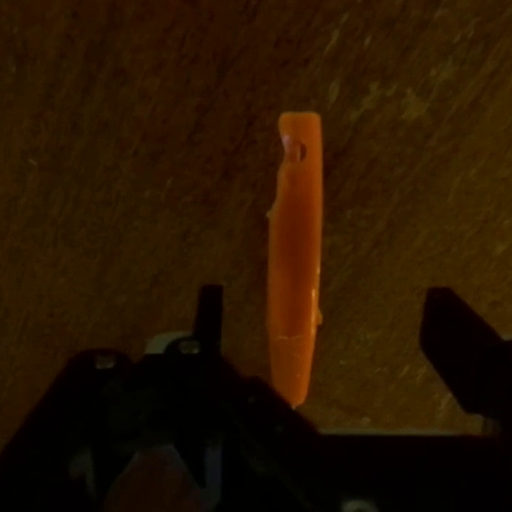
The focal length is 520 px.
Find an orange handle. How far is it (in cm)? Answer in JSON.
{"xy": [296, 214], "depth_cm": 16.9}
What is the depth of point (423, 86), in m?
0.194
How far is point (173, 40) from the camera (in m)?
0.185
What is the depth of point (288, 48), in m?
0.187
